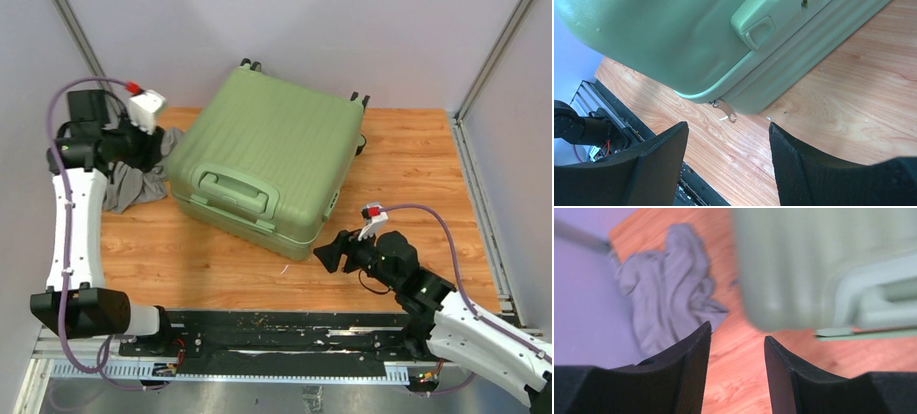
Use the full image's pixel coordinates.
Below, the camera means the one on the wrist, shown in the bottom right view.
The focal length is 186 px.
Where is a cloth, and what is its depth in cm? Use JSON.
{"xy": [665, 298], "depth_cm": 40.9}
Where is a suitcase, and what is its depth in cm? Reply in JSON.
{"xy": [811, 264], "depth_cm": 17.5}
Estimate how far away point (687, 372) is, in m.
0.08
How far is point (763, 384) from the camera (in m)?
0.43
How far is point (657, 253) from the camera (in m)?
0.47
